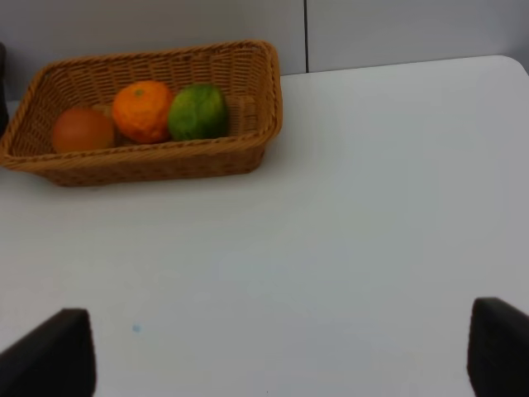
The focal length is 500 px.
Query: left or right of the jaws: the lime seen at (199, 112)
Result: left
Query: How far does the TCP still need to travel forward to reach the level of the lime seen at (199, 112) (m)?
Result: 0.416 m
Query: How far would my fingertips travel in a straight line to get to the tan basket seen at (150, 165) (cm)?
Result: 41.6 cm
